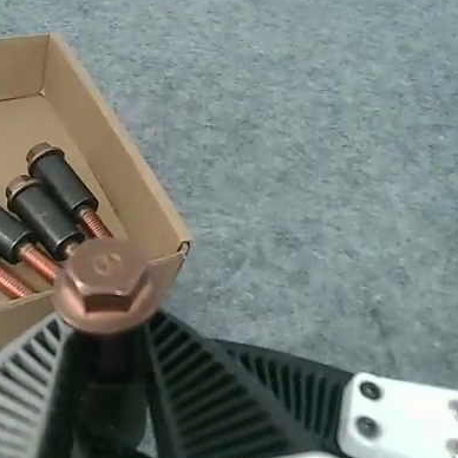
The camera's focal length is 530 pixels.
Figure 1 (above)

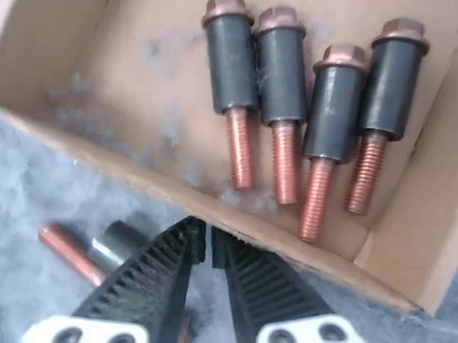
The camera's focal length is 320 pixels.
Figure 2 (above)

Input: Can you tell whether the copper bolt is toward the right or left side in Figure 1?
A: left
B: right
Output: A
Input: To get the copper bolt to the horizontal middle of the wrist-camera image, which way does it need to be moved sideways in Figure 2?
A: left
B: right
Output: A
